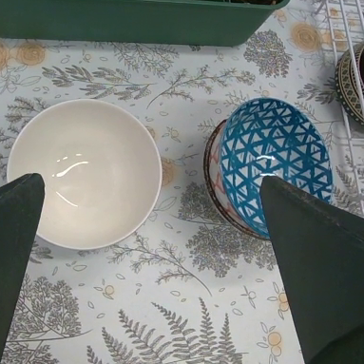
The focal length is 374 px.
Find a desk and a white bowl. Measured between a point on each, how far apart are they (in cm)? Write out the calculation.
Desk: at (145, 308), depth ≈ 32.1 cm
White bowl: at (84, 173), depth ≈ 33.9 cm
Offset in the image plane ≈ 12.8 cm
Depth offset = 33.9 − 32.1 = 1.8 cm
Total distance = √(offset in the image plane² + depth offset²) = √(12.8² + 1.8²) = 12.9 cm
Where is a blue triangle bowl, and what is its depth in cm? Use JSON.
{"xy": [272, 159], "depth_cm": 35.2}
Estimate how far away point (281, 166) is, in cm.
35.0
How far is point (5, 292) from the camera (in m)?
0.11
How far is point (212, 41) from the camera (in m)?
0.40
